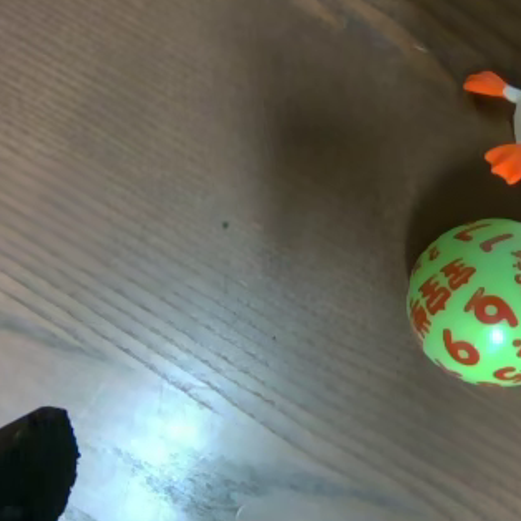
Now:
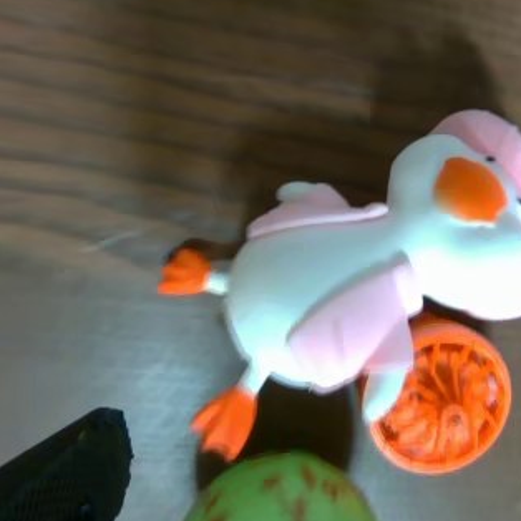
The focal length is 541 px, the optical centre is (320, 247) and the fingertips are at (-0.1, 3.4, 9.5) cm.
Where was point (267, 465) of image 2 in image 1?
[507, 224]
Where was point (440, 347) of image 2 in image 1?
out of view
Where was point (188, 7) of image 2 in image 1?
out of view
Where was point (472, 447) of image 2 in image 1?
out of view
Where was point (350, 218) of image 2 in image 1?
out of view
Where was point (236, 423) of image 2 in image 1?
[517, 165]
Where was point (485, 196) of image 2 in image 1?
out of view
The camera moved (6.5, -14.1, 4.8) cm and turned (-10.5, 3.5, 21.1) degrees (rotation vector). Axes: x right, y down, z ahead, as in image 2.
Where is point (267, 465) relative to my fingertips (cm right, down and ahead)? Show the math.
Same point in image 1: (507, 224)
Lens distortion: small
Corrected for the turn = (507, 224) rotated by (10.5, -3.5, -21.1) degrees = (438, 64)
Shift in y = 64 - 465 = -401 px
Pixels from centre = 64 - 247 = -183 px
Depth = (focal length · move down - pixels from centre · move ahead) / shift = (541 · (-14.1) - (-183) · 4.8) / (-401) = (-7628.1 - (-878.4)) / (-401) = -6749.7 / (-401) = 16.8 cm
Right of the camera = (x - centre x) · depth / focal length = (267 - 320) · 16.8 / 541 = -1.6 cm
Down from the camera = (y - centre y) · depth / focal length = (465 - 247) · 16.8 / 541 = 6.8 cm
Offset = (right, down, depth) - fingertips = (-1.6, 6.8, 16.8) - (-0.1, 3.4, 9.5) = (-1.5, 3.4, 7.3) cm
Between the fingers? no
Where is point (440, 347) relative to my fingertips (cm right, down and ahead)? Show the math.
Same point in image 1: out of view, so can't triangulate
Estimated depth ≈ 17.7 cm
Right of the camera = (x - centre x) · depth / focal length = (440 - 320) · 17.7 / 541 = 3.9 cm
Down from the camera = (y - centre y) · depth / focal length = (347 - 247) · 17.7 / 541 = 3.3 cm
Offset = (right, down, depth) - fingertips = (3.9, 3.3, 17.7) - (-0.1, 3.4, 9.5) = (4.0, -0.1, 8.2) cm
Between the fingers? no
